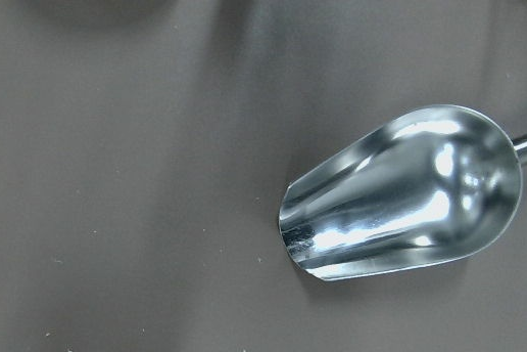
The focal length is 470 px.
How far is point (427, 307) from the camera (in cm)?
33.2
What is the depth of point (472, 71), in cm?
34.3
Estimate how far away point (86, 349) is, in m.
0.323
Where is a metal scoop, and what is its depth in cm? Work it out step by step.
Pixel: (422, 193)
Edges: (398, 118), (433, 264)
Apparent span = sqrt((433 - 398)**2 + (264 - 118)**2) = 150 px
Real span ~ 9.7 cm
Distance = focal length * real span / apparent span = 470 * 9.7 / 150 = 30.4 cm
